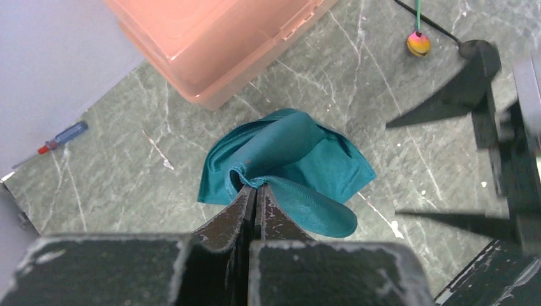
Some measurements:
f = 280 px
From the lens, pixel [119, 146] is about 545 mm away.
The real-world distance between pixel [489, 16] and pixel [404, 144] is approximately 313 mm.
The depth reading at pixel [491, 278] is 458 mm.
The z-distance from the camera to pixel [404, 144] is 506 mm.
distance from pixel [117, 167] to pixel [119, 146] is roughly 41 mm
